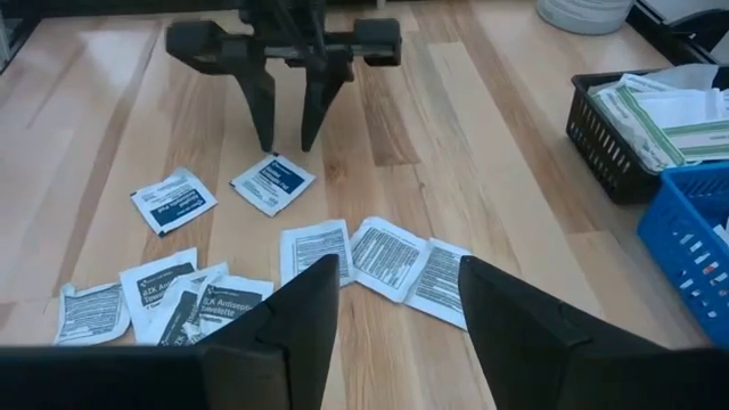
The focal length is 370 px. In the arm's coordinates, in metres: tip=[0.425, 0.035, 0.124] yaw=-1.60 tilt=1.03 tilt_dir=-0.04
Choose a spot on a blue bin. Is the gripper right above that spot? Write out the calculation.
Blue bin: at (689, 205)
Spot straight below the gripper: (381, 380)
Error right in the image ~ 0.190 m
Error up in the image ~ 0.088 m
Image right, in the arm's axes = (cos(yaw), sin(yaw)) = (cos(-1.60), sin(-1.60)) = (-0.029, -1.000)
Image up, in the arm's axes = (-sin(yaw), cos(yaw)) = (1.000, -0.029)
Move = error right * image right + error up * image up = 0.190 * (-0.029, -1.000) + 0.088 * (1.000, -0.029) = (0.082, -0.193) m
Goal = tip + move = (0.425, 0.035) + (0.082, -0.193) = (0.507, -0.158) m
Length of the move = sqrt(0.082**2 + (-0.193)**2) = 0.210 m
Lined up (within 0.02 m)? 0.210 >= 0.02, so no
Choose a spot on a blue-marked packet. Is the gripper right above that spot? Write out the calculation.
Blue-marked packet: at (275, 181)
Spot straight below the gripper: (381, 380)
Error right in the image ~ -0.082 m
Error up in the image ~ 0.150 m
Image right, in the arm's axes = (cos(yaw), sin(yaw)) = (cos(-1.60), sin(-1.60)) = (-0.029, -1.000)
Image up, in the arm's axes = (-sin(yaw), cos(yaw)) = (1.000, -0.029)
Move = error right * image right + error up * image up = -0.082 * (-0.029, -1.000) + 0.150 * (1.000, -0.029) = (0.152, 0.078) m
Goal = tip + move = (0.425, 0.035) + (0.152, 0.078) = (0.577, 0.113) m
Length of the move = sqrt(0.152**2 + 0.078**2) = 0.171 m
Lined up (within 0.02 m)? 0.171 >= 0.02, so no
